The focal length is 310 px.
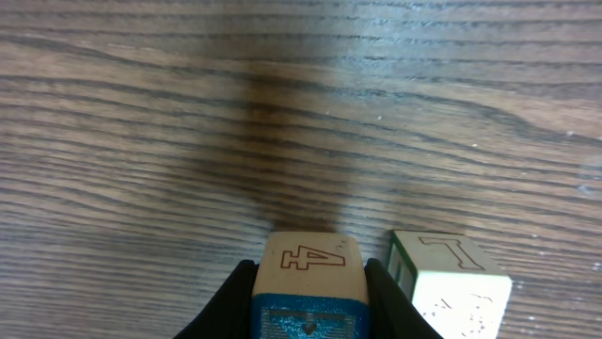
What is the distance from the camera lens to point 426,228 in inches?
4.87

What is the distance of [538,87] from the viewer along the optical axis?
10.9 centimetres

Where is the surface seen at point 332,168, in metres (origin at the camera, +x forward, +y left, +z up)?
(0.117, -0.012, 0.001)

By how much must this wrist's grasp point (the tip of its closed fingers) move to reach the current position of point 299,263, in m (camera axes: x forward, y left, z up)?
(-0.008, 0.000, 0.007)

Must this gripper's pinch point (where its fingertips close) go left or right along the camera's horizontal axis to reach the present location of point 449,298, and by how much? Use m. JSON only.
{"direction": "right", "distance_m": 0.049}

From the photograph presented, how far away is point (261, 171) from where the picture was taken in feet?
0.385

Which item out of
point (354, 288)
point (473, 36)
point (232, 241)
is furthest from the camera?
point (232, 241)

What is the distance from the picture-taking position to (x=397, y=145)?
0.115m

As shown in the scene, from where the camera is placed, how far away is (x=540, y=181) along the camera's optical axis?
11.8 centimetres

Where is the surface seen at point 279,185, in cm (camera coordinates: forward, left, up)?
(11.9, 0.9, -0.6)

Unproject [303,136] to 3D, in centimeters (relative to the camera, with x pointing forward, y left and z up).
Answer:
(11.3, -0.1, 1.3)

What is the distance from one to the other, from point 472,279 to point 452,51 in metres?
0.077

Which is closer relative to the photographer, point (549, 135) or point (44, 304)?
point (549, 135)

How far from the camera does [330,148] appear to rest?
11.5 centimetres

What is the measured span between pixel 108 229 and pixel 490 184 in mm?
154

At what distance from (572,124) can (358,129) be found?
79mm

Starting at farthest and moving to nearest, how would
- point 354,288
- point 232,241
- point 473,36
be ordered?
point 232,241 > point 473,36 > point 354,288

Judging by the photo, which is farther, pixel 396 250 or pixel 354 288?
pixel 396 250

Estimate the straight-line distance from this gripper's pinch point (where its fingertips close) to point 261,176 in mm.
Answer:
41

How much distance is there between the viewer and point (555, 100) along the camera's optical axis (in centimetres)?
11.0

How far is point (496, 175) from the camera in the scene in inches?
4.62

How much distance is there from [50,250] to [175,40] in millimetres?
102

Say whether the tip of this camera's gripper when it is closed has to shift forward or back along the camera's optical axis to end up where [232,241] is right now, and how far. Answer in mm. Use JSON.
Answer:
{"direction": "forward", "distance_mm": 30}

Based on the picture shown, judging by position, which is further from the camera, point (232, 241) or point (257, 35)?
point (232, 241)

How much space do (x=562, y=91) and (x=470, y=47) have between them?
38mm

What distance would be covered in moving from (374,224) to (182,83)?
3.57 inches

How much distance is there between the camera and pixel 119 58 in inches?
4.24
